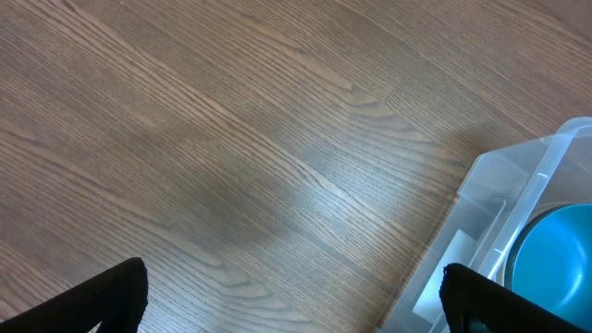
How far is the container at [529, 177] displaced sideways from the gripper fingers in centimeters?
My estimate is 21.9 centimeters to the right.
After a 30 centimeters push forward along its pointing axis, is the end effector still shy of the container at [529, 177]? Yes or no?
no
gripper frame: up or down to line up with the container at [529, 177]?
The gripper should go down.
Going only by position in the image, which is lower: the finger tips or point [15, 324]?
In the image, point [15, 324] appears lower than the finger tips.
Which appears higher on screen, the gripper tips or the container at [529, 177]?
The container at [529, 177] is higher in the image.
